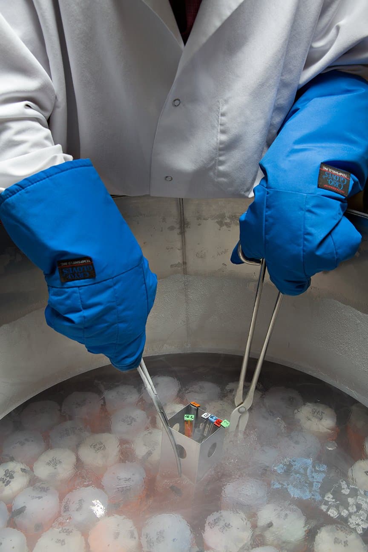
<question>I'm curious how wide the stainless steel holder located at (191, 449) is.</question>
<answer>The stainless steel holder located at (191, 449): about 8.4 centimetres.</answer>
<question>I want to know how far the stainless steel tongs located at (248, 402) is from the camera.</question>
<answer>114.8 centimetres.</answer>
<question>Report the longest visible dimension of the black label on glove located at (76, 269).</question>
<answer>About 4.3 centimetres.</answer>
<question>Straight-line distance, the stainless steel holder located at (191, 449) to the black label on glove located at (76, 269)?</question>
<answer>Roughly 29.3 centimetres in a straight line.</answer>
